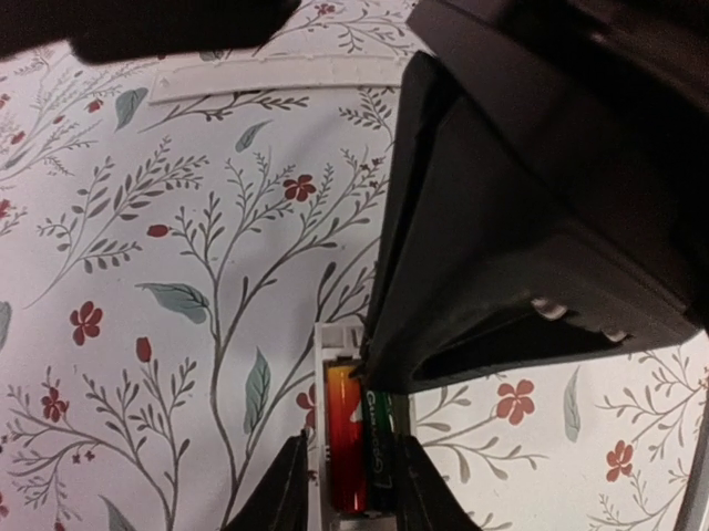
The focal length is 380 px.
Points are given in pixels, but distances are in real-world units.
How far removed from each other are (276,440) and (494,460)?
7.8 centimetres

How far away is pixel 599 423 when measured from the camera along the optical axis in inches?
4.94

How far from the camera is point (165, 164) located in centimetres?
15.6

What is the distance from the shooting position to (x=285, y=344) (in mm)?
129

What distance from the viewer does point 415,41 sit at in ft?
0.715

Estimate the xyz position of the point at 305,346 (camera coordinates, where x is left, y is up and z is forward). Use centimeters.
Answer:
(1.6, -3.0, 12.9)

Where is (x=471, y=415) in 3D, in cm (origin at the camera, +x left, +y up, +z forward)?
(-4.3, -5.6, 12.4)

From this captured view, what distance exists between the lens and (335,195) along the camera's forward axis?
15.7cm

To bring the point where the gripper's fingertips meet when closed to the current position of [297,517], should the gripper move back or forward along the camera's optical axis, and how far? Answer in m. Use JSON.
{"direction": "back", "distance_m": 0.018}

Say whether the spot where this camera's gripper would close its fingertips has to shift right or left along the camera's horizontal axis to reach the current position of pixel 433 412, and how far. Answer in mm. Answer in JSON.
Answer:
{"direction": "right", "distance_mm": 29}

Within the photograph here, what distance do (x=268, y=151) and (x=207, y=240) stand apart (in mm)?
51

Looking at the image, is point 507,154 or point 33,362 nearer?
point 507,154

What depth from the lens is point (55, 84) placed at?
17.7 cm

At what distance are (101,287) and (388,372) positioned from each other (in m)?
0.118

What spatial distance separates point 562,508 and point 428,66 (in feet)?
0.511

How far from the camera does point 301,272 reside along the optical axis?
0.141m

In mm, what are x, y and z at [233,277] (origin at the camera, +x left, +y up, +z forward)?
(44, -6, 137)

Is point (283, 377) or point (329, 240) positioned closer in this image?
point (283, 377)

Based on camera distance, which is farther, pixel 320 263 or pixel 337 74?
pixel 337 74

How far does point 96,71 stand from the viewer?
0.183m

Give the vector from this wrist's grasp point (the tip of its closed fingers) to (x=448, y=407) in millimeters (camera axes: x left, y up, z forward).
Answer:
(-34, -1, 31)

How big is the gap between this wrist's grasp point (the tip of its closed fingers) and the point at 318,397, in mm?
19

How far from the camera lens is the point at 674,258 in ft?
0.107

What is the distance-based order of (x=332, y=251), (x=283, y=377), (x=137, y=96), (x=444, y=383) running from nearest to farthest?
(x=444, y=383)
(x=283, y=377)
(x=332, y=251)
(x=137, y=96)

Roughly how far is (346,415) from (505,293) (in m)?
0.071

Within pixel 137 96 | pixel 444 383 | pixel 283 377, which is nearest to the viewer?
pixel 444 383

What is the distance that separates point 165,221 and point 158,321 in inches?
1.69
